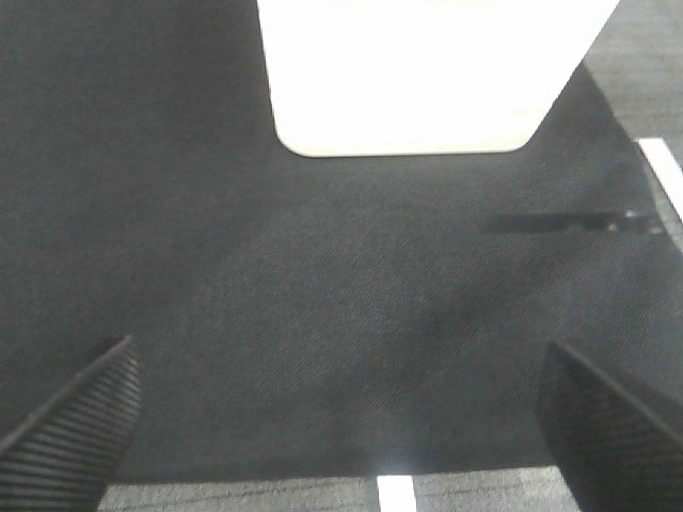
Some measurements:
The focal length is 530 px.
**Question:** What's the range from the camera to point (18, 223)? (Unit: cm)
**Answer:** 39.2cm

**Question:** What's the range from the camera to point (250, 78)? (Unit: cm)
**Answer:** 49.4cm

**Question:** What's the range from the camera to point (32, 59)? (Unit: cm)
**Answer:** 49.0cm

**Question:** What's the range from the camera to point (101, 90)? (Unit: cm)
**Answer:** 47.4cm

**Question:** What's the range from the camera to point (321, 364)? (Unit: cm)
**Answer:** 34.5cm

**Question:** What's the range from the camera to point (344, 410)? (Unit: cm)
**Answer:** 32.9cm

